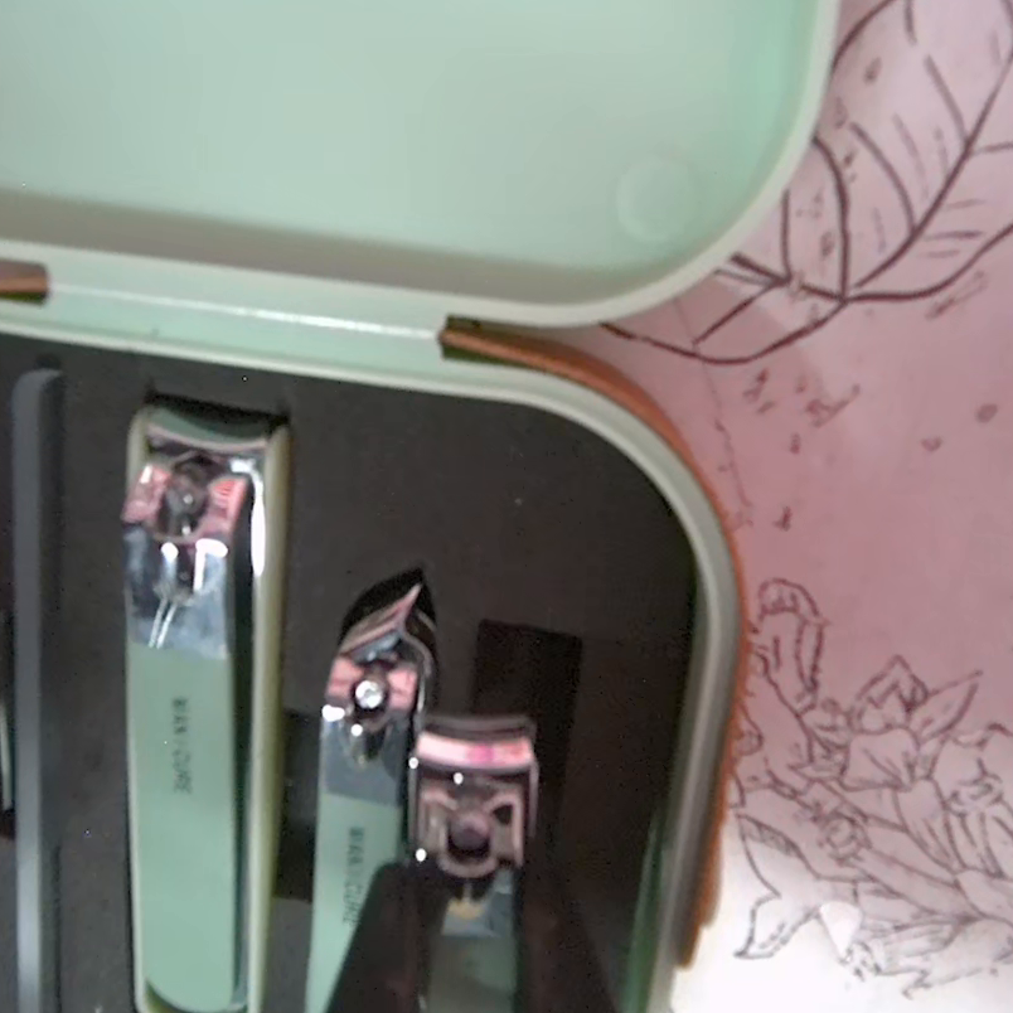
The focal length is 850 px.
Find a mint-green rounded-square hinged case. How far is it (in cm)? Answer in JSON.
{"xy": [321, 13], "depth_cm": 9.0}
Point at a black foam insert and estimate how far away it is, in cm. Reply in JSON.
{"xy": [480, 495], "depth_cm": 9.4}
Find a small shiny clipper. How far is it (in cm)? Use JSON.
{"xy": [203, 500], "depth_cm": 9.4}
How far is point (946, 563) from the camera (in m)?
0.101
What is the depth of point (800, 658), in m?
0.106
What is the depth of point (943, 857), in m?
0.108
